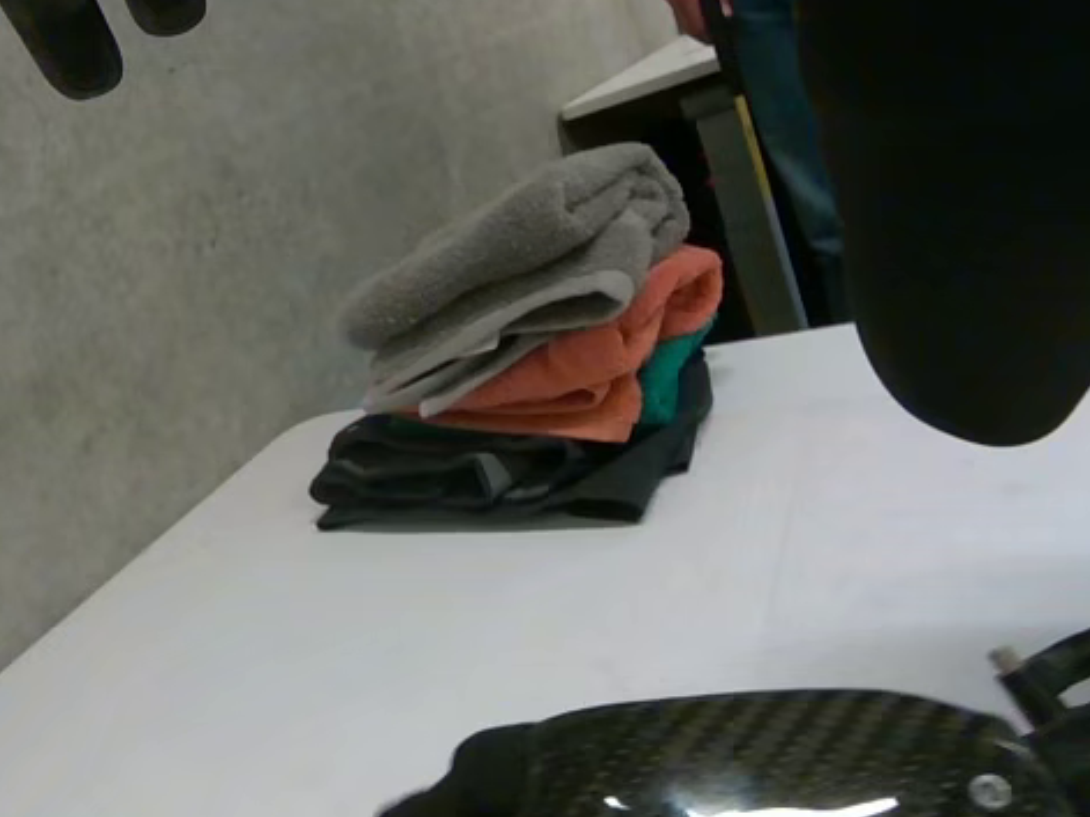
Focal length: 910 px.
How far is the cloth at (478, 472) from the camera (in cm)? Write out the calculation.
Physical size ≈ 27.4 cm
Endpoints: (316, 501), (697, 434)
Size in pixels = √((697 − 316)² + (501 − 434)²) = 387 px
Distance = focal length × physical size / size in pixels = 910 × 27.4 / 387 = 64.4 cm
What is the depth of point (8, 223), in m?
0.735
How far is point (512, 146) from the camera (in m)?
1.558
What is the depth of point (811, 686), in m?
0.369
